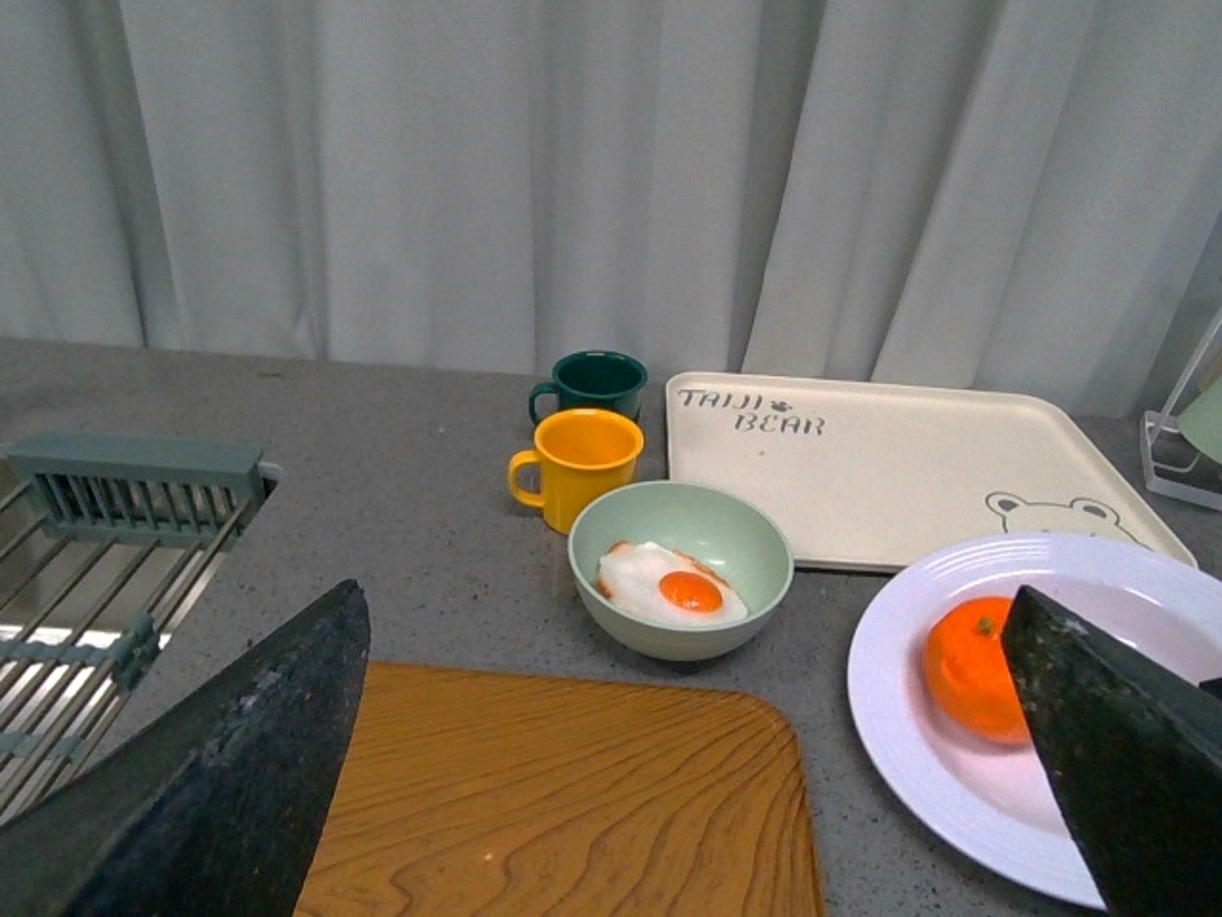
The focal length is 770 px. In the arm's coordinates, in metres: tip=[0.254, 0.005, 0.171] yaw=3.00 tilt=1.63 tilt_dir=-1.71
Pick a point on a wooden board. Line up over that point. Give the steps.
Wooden board: at (556, 791)
Spot straight below the gripper: below the image
Error right in the image ~ -0.030 m
Error up in the image ~ 0.172 m
Image right, in the arm's axes = (cos(yaw), sin(yaw)) = (cos(3.00), sin(3.00)) = (-0.990, 0.141)
Image up, in the arm's axes = (-sin(yaw), cos(yaw)) = (-0.141, -0.990)
Move = error right * image right + error up * image up = -0.030 * (-0.990, 0.141) + 0.172 * (-0.141, -0.990) = (0.005, -0.175) m
New position = tip + move = (0.254, 0.005) + (0.005, -0.175) = (0.259, -0.170) m
Distance to move = sqrt(0.005**2 + (-0.175)**2) = 0.175 m
Lined up before moving (within 0.02 m)? 0.175 >= 0.02, so no
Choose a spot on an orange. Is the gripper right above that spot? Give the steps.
Orange: at (972, 665)
Spot straight below the gripper: below the image
Error right in the image ~ 0.190 m
Error up in the image ~ 0.232 m
Image right, in the arm's axes = (cos(yaw), sin(yaw)) = (cos(3.00), sin(3.00)) = (-0.990, 0.141)
Image up, in the arm's axes = (-sin(yaw), cos(yaw)) = (-0.141, -0.990)
Move = error right * image right + error up * image up = 0.190 * (-0.990, 0.141) + 0.232 * (-0.141, -0.990) = (-0.221, -0.203) m
New position = tip + move = (0.254, 0.005) + (-0.221, -0.203) = (0.033, -0.198) m
Distance to move = sqrt((-0.221)**2 + (-0.203)**2) = 0.300 m
Lined up (within 0.02 m)? 0.300 >= 0.02, so no
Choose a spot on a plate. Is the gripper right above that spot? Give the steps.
Plate: at (917, 755)
Spot straight below the gripper: below the image
Error right in the image ~ 0.152 m
Error up in the image ~ 0.194 m
Image right, in the arm's axes = (cos(yaw), sin(yaw)) = (cos(3.00), sin(3.00)) = (-0.990, 0.141)
Image up, in the arm's axes = (-sin(yaw), cos(yaw)) = (-0.141, -0.990)
Move = error right * image right + error up * image up = 0.152 * (-0.990, 0.141) + 0.194 * (-0.141, -0.990) = (-0.178, -0.171) m
New position = tip + move = (0.254, 0.005) + (-0.178, -0.171) = (0.076, -0.166) m
Distance to move = sqrt((-0.178)**2 + (-0.171)**2) = 0.247 m
Lined up (within 0.02 m)? 0.247 >= 0.02, so no
